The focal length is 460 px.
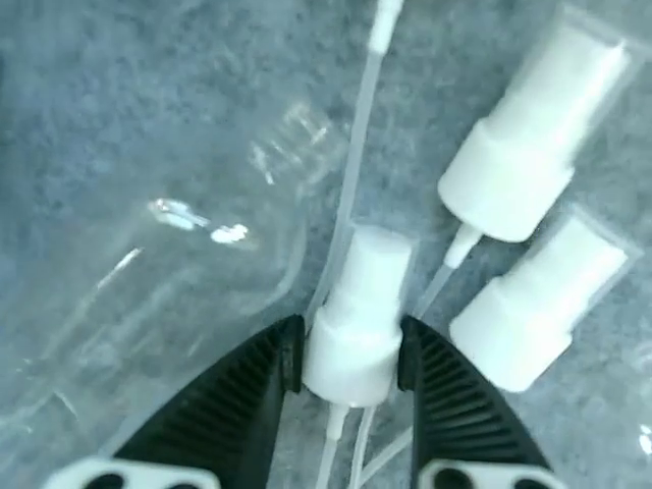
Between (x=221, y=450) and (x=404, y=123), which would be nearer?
(x=221, y=450)

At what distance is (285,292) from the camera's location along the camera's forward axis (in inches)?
4.71

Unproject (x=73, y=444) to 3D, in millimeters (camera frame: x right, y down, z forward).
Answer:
(-78, 59, 137)

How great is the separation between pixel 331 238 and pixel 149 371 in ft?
0.21

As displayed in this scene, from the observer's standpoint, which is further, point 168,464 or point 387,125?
point 387,125

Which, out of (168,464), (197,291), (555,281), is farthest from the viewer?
(197,291)

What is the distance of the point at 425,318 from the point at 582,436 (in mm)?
58

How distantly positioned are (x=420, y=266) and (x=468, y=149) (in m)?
0.03

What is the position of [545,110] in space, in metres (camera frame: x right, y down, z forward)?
(0.041, -0.027, 0.091)

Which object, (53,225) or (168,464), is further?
(53,225)

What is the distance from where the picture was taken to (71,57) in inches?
4.10

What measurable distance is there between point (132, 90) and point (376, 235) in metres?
0.07

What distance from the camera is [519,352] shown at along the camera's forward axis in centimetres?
10.1

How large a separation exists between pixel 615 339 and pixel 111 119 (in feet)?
0.45

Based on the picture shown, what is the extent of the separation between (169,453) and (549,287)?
0.267ft

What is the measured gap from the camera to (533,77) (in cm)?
9.3

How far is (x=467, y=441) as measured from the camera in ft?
0.27

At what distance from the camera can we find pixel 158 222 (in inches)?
4.53

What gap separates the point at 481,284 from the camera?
4.62 inches

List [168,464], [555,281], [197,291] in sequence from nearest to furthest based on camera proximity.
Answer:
[168,464] < [555,281] < [197,291]

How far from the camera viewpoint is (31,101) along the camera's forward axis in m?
0.11

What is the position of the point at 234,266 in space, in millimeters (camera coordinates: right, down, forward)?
(-26, 5, 118)

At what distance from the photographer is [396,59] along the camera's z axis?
10.2 cm
